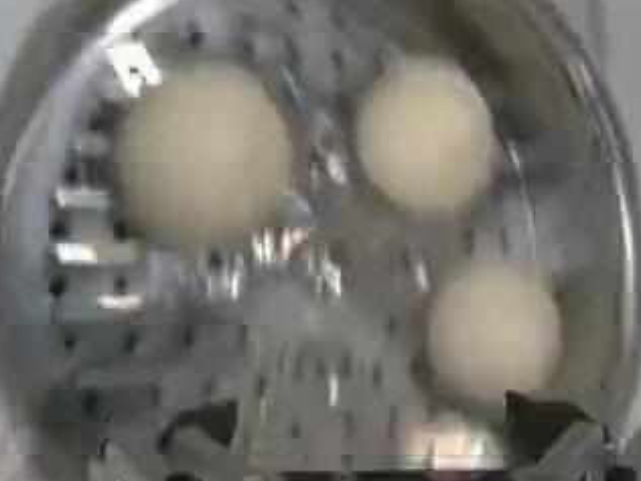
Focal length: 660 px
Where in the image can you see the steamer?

(19, 277)

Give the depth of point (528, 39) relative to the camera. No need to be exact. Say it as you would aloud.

Thirty-two centimetres.

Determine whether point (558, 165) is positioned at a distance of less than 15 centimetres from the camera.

Nope.

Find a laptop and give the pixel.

Not in the image.

